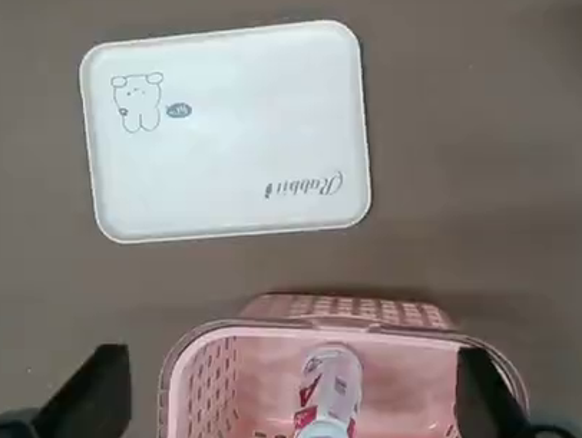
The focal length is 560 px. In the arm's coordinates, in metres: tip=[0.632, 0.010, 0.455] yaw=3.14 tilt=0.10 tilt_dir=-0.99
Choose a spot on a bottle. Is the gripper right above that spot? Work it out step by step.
Bottle: at (331, 374)
Where the gripper would land: (349, 203)
Gap right in the image ~ -0.015 m
Gap up in the image ~ -0.156 m
Image right, in the arm's axes = (cos(yaw), sin(yaw)) = (cos(3.14), sin(3.14)) = (-1.000, 0.002)
Image up, in the arm's axes = (-sin(yaw), cos(yaw)) = (-0.002, -1.000)
Move = gap right * image right + gap up * image up = -0.015 * (-1.000, 0.002) + (-0.156) * (-0.002, -1.000) = (0.015, 0.156) m
Target = tip + move = (0.632, 0.010) + (0.015, 0.156) = (0.647, 0.166) m
Distance to move = sqrt(0.015**2 + 0.156**2) = 0.157 m
Lined up (within 0.02 m)? 0.157 >= 0.02, so no
